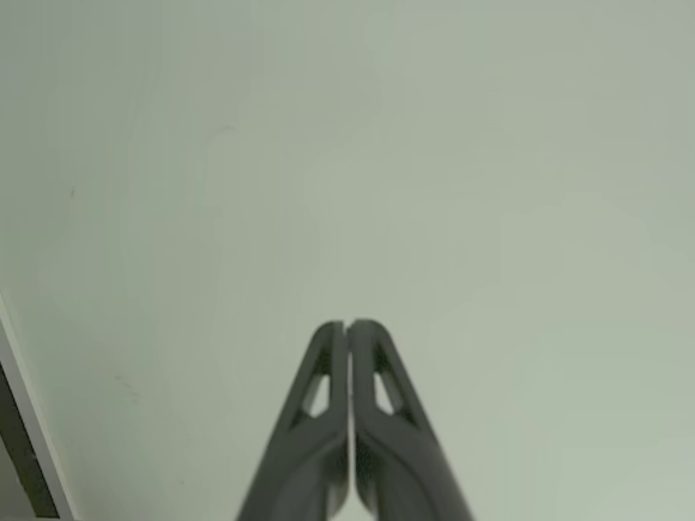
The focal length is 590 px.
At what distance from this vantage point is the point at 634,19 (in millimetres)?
582

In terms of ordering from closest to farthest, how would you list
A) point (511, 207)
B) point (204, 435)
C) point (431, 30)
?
1. point (431, 30)
2. point (511, 207)
3. point (204, 435)

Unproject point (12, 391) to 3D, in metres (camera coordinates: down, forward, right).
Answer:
(0.183, 0.794, -0.471)

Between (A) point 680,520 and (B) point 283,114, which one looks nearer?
(B) point 283,114

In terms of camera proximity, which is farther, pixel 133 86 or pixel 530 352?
pixel 530 352

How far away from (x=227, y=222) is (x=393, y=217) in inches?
7.66

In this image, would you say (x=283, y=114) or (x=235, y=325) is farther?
(x=235, y=325)

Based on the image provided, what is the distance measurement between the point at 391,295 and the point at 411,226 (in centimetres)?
9.5

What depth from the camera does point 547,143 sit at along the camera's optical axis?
2.102 ft

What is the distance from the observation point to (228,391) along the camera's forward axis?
2.640ft

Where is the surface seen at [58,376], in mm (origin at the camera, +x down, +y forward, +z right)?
(163, 798, -406)

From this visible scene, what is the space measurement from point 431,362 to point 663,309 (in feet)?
0.975

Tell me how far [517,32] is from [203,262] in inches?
16.91

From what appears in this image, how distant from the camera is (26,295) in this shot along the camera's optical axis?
73.5cm

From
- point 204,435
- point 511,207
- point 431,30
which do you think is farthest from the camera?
point 204,435

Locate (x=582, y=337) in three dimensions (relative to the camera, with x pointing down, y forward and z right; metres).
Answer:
(0.100, 0.757, 0.305)

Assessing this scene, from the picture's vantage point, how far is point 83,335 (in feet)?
2.505

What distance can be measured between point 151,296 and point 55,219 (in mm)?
144

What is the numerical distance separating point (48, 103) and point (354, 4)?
33.9 cm

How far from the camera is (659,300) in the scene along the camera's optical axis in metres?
0.729

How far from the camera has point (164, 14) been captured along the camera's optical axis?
0.581 m

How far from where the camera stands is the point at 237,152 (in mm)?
646

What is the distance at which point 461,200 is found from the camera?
672 mm
